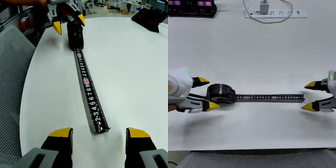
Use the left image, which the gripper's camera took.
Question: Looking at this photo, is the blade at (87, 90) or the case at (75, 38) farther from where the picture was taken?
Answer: the case

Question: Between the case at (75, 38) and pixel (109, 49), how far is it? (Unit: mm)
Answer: 108 millimetres

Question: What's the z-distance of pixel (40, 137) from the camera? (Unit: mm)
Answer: 144 millimetres

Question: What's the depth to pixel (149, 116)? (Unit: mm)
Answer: 140 millimetres

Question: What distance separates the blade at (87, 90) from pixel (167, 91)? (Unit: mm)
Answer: 185 millimetres

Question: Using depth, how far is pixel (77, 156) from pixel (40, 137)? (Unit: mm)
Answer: 74 millimetres

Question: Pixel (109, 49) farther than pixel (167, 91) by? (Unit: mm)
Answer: 112 millimetres

